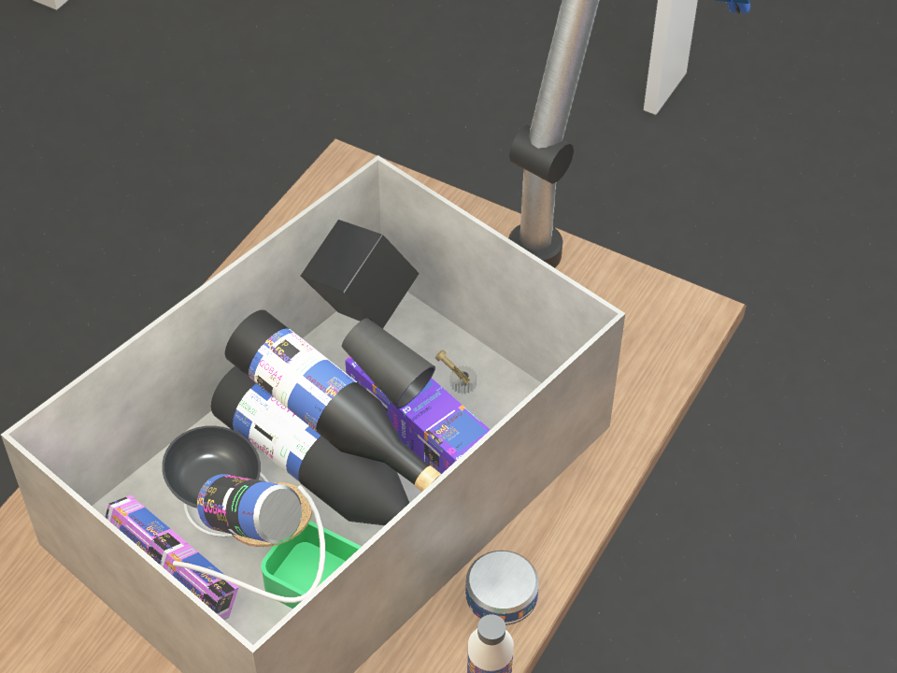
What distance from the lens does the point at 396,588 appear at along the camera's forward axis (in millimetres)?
1761

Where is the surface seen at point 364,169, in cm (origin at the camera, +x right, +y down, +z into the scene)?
(-10.6, -21.2, 200.9)

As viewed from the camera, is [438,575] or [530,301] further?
[530,301]

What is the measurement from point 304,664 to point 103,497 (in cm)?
41.0

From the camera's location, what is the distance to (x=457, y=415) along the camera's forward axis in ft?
6.360

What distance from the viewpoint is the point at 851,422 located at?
2.936 m

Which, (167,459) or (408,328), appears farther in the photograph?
(408,328)

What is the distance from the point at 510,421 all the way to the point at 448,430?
0.181m

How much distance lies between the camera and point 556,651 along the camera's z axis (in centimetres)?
262.6

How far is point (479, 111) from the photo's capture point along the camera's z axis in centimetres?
348.6

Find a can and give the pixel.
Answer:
(502, 586)

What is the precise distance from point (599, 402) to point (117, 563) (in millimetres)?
614

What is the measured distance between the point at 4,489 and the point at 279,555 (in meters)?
1.134

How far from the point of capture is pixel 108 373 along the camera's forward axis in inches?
71.60

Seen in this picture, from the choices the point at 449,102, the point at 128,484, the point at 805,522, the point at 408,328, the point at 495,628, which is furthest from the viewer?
the point at 449,102

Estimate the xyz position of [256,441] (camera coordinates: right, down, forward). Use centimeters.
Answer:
(-23.5, 12.9, 193.7)

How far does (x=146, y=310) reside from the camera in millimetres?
3105

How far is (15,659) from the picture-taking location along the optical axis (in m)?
1.803

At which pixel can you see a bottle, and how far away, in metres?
(490,647), 1.695 metres
